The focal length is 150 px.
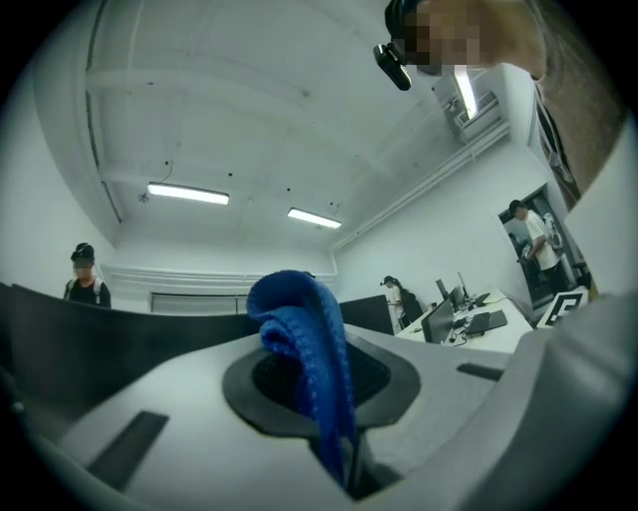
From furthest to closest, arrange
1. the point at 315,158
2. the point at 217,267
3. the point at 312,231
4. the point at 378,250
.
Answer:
the point at 312,231 → the point at 378,250 → the point at 217,267 → the point at 315,158

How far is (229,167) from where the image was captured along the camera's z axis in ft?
6.590

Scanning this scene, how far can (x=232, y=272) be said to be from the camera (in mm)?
2518

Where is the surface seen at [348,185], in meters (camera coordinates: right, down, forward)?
(0.640, -1.391, 2.903)

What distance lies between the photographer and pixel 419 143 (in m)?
2.066

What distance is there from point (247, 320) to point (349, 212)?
3784 mm

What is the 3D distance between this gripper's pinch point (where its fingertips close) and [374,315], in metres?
0.196

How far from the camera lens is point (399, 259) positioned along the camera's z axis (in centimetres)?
297.5

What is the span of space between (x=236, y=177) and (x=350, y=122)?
1.981m

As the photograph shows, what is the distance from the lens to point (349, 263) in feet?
13.236

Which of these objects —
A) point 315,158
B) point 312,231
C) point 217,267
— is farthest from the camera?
point 312,231

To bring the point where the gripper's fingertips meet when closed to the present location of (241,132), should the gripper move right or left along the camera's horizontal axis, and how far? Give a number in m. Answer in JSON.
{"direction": "left", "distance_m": 1.035}

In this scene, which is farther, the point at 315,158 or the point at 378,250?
the point at 378,250

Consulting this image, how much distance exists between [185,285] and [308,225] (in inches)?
121.17

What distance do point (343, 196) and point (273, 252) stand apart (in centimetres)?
206.2

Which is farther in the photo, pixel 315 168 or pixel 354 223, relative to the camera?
pixel 354 223

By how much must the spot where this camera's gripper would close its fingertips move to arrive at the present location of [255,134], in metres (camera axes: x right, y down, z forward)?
(-0.858, -1.698, 1.572)

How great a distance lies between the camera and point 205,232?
8.952ft

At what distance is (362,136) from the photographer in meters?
1.951

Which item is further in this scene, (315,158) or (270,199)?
(270,199)

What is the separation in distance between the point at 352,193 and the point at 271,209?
175.9 cm

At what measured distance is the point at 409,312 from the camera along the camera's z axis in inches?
83.37

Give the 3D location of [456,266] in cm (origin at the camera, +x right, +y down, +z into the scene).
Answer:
(245.3, 25.0, 209.9)

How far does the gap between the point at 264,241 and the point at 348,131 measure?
2801 millimetres

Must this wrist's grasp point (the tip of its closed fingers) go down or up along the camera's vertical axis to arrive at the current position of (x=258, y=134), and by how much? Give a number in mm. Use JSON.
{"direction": "up", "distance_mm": 1700}

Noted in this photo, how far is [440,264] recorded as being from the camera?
2.329m

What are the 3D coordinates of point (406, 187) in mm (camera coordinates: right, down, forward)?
(1913, -1415, 2813)
